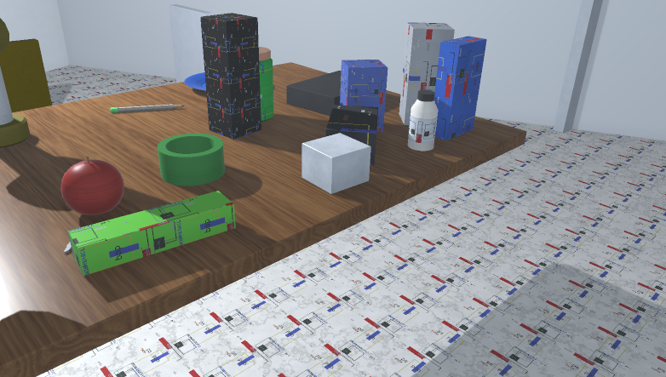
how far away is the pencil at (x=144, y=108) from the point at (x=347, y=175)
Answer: About 541 millimeters
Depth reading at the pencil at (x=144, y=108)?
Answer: About 1116 millimeters
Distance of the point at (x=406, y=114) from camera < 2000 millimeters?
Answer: Yes
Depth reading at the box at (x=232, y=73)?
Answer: About 939 millimeters
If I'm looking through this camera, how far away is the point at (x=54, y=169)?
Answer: About 850 millimeters
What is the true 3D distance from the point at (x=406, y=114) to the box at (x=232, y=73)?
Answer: About 359 millimeters
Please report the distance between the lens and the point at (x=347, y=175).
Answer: About 807 millimeters
